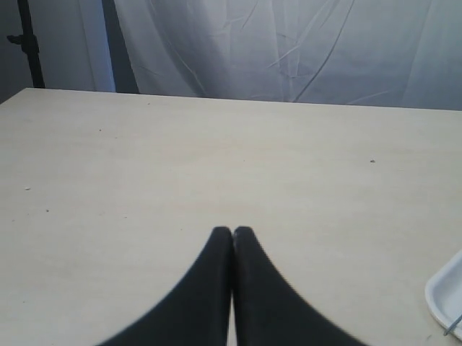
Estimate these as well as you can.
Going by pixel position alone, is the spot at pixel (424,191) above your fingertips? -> yes
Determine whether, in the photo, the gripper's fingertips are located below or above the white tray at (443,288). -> above
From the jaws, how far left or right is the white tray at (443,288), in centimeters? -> right 18.9
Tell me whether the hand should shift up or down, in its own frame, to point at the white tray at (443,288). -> down
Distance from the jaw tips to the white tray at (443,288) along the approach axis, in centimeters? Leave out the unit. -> 15.8
